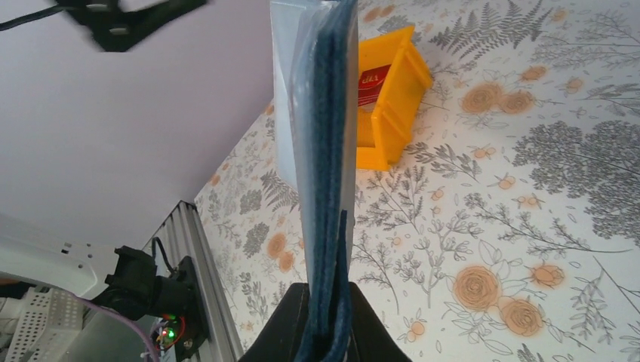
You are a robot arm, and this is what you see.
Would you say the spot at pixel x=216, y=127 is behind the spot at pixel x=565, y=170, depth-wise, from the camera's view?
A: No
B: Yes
B
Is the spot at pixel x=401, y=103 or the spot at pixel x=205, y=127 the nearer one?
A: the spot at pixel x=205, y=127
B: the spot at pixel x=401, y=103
B
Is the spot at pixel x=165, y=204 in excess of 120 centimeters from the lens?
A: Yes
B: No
B
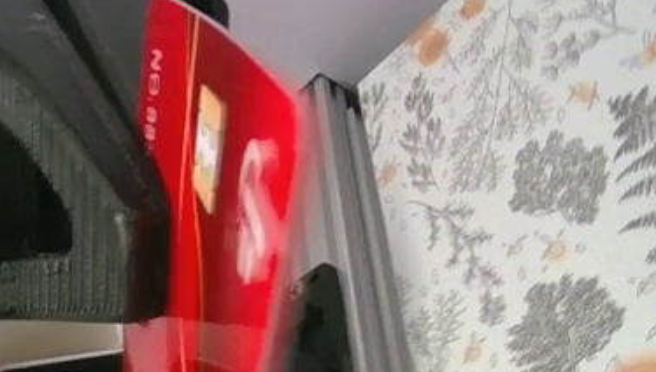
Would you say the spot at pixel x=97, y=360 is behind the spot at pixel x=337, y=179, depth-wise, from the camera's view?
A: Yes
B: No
B
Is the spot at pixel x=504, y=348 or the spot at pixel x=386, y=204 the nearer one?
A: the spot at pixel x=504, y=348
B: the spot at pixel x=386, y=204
A
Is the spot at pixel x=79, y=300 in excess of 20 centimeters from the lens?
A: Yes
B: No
B
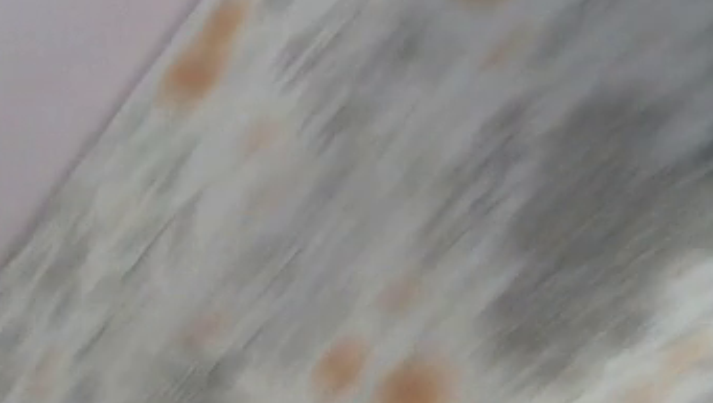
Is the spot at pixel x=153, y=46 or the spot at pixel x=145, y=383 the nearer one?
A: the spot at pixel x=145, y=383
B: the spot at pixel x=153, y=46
A
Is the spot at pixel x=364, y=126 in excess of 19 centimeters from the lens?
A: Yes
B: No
A
